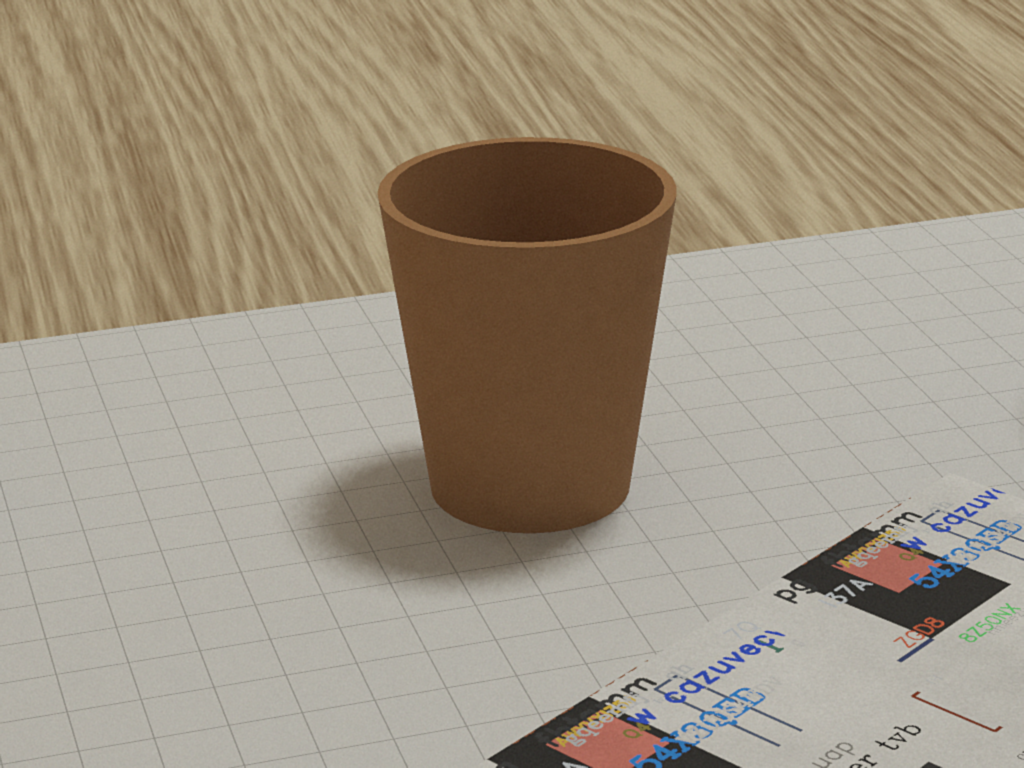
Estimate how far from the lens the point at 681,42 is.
39.9 in, roughly.
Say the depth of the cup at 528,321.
The camera is 25.1 in from the cup at 528,321.
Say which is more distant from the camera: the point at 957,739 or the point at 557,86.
The farther one is the point at 557,86.
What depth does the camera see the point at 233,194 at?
It's roughly 34.6 in from the lens.
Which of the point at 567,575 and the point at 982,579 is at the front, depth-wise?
I'd say the point at 982,579.
